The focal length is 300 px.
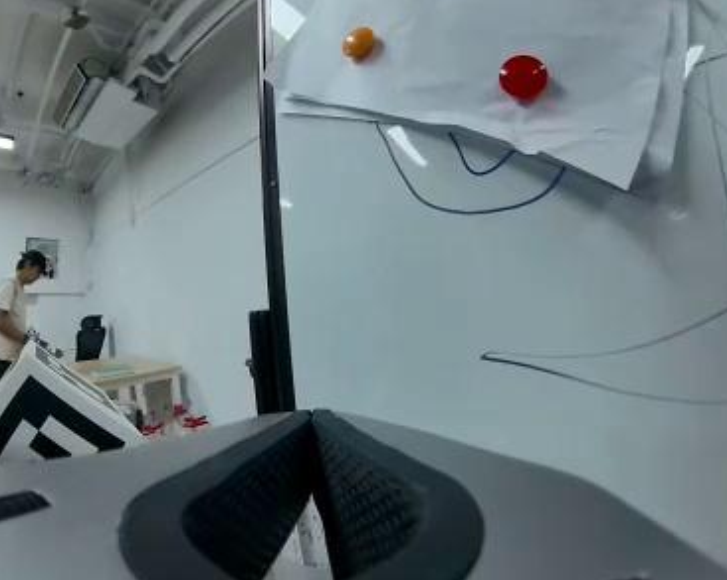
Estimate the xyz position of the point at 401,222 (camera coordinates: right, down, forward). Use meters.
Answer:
(0.026, -0.046, 0.202)

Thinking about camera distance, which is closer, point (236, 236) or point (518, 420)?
point (518, 420)

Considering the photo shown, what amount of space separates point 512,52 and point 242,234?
67.45 inches

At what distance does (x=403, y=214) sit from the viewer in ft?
0.660

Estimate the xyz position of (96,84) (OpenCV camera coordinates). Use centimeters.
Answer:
(-208.6, -164.8, 147.4)

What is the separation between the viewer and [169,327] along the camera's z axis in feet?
6.960

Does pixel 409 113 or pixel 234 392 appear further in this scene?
pixel 234 392

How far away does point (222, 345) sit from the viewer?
5.789 feet

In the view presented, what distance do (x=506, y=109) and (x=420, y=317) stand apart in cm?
14.3

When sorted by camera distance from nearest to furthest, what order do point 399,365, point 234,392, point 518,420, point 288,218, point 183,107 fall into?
point 518,420 → point 399,365 → point 288,218 → point 234,392 → point 183,107

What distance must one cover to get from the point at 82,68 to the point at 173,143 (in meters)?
1.019

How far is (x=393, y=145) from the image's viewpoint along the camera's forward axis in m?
0.201

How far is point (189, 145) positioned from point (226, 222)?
0.927 m

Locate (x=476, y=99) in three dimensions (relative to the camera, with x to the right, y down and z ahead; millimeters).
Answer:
(77, -121, 171)

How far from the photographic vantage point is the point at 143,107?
190.5cm

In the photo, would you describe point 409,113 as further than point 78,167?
No

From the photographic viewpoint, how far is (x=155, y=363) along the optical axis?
2128mm

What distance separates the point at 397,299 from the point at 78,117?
135.55 inches

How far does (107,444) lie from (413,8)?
340mm

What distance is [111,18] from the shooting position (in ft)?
4.057

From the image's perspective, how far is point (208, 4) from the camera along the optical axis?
112.3 cm

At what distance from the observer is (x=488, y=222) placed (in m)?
0.176

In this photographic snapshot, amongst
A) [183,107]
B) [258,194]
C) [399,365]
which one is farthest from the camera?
[183,107]
